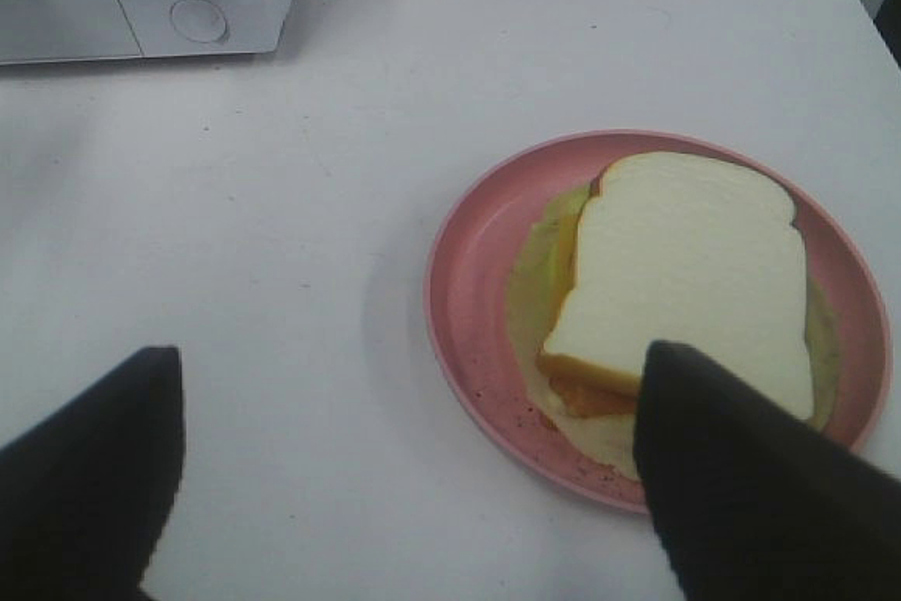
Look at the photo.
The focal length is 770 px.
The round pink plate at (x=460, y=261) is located 291 mm from the end effector's fingertips.
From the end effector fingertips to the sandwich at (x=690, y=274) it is 261 mm.
